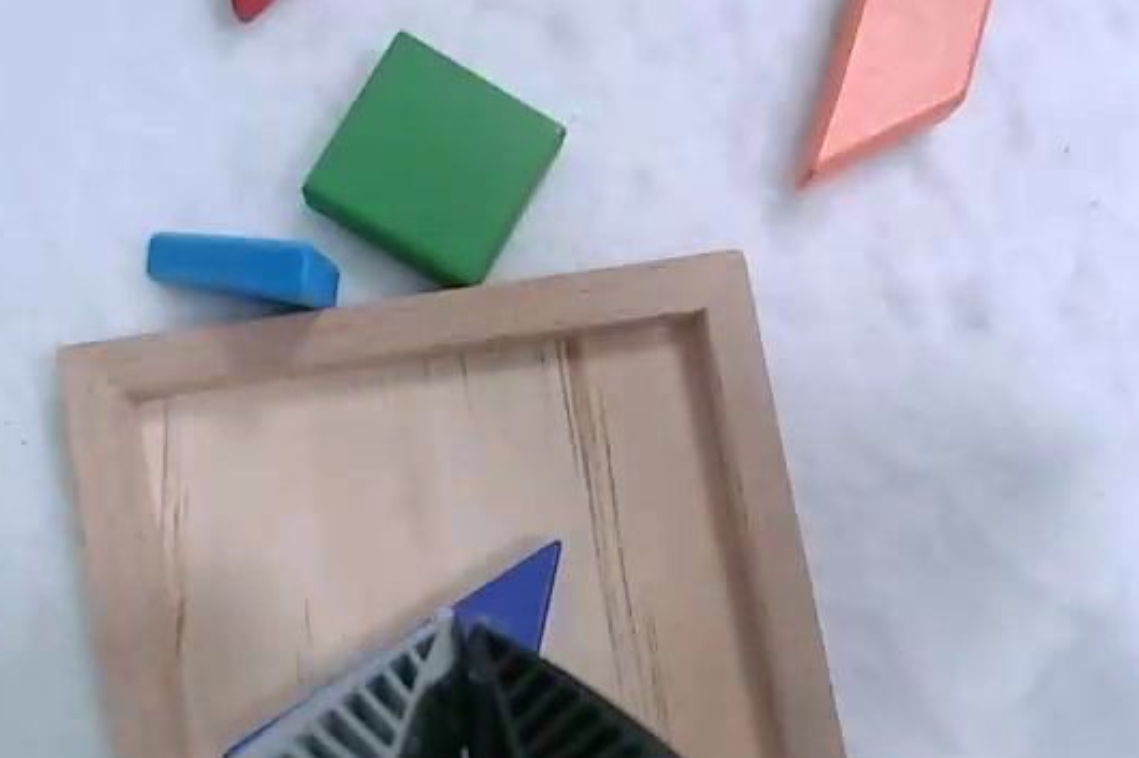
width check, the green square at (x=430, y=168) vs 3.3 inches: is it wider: No.
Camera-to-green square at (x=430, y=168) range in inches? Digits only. 6.9
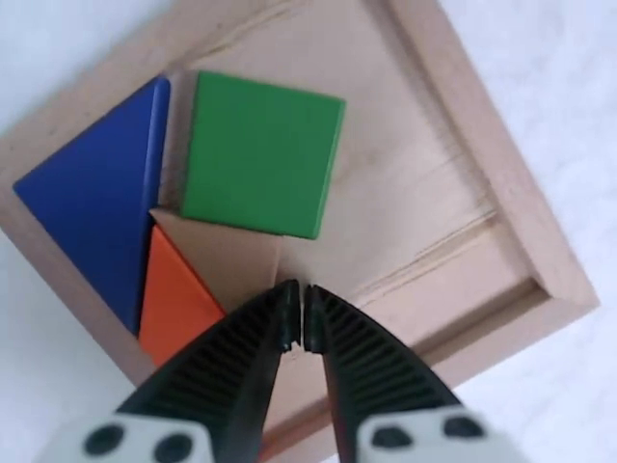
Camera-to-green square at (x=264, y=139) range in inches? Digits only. 4.2
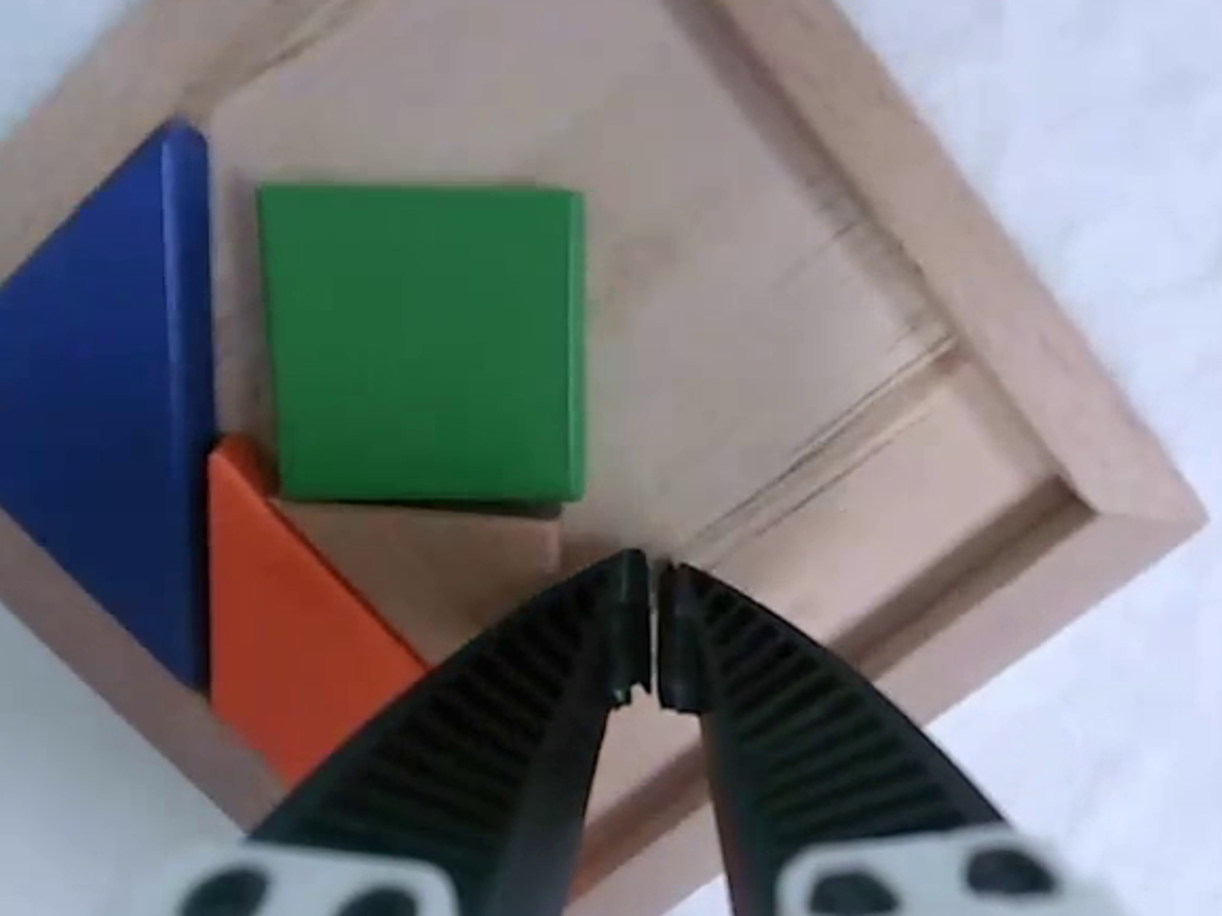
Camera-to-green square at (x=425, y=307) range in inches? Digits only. 4.3
